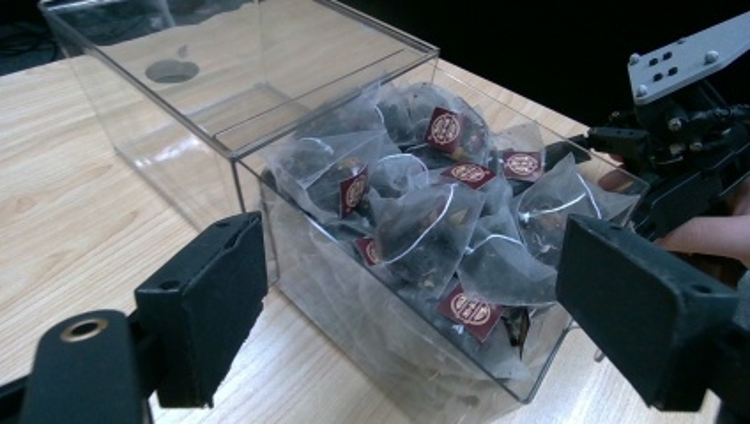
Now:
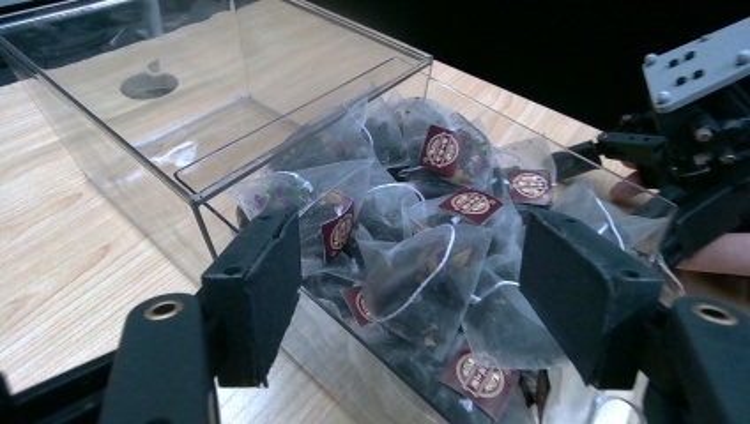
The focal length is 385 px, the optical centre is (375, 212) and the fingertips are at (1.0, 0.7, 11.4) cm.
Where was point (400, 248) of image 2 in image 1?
[406, 201]
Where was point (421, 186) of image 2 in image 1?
[426, 161]
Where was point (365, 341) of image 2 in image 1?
[377, 276]
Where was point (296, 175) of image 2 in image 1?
[319, 141]
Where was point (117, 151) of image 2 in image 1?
[150, 125]
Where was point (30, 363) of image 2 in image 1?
[70, 307]
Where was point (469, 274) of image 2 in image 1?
[465, 230]
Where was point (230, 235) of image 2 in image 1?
[260, 190]
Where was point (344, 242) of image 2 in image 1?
[357, 202]
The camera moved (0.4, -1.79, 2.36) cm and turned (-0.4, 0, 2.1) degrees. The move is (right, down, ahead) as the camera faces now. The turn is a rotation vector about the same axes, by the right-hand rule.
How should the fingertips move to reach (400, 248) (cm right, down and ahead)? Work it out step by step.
Match in image 1: (406, 201)
Lens distortion: small
With the camera's turn undone = (406, 201) rotated by (0.4, 0, -2.1) degrees = (406, 197)
Parallax in y = 197 - 248 = -51 px
Pixels from centre = 197 - 212 = -15 px
Depth = (focal length · move down - pixels from centre · move ahead) / parallax = (385 · (-1.79) - (-15) · 2.36) / (-51) = (-689.15 - (-35.4)) / (-51) = -653.75 / (-51) = 12.8 cm
Right of the camera = (x - centre x) · depth / focal length = (400 - 375) · 12.8 / 385 = 0.8 cm
Down from the camera = (y - centre y) · depth / focal length = (248 - 212) · 12.8 / 385 = 1.2 cm
Offset = (right, down, depth) - fingertips = (0.8, 1.2, 12.8) - (1.0, 0.7, 11.4) = (-0.2, 0.5, 1.4) cm
Between the fingers? maybe
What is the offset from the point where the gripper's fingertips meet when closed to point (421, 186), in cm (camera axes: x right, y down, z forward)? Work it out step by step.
Match in image 1: (426, 161)
Lens distortion: small
With the camera's turn undone = (426, 161) rotated by (0.4, 0, -2.1) degrees = (424, 156)
Parallax in y = 156 - 186 = -30 px
Pixels from centre = 156 - 212 = -56 px
Depth = (focal length · move down - pixels from centre · move ahead) / parallax = (385 · (-1.79) - (-56) · 2.36) / (-30) = (-689.15 - (-132.16)) / (-30) = -556.99 / (-30) = 18.6 cm
Right of the camera = (x - centre x) · depth / focal length = (421 - 375) · 18.6 / 385 = 2.2 cm
Down from the camera = (y - centre y) · depth / focal length = (186 - 212) · 18.6 / 385 = -1.3 cm
Offset = (right, down, depth) - fingertips = (2.2, -1.3, 18.6) - (1.0, 0.7, 11.4) = (1.2, -2.0, 7.2) cm
Between the fingers? no
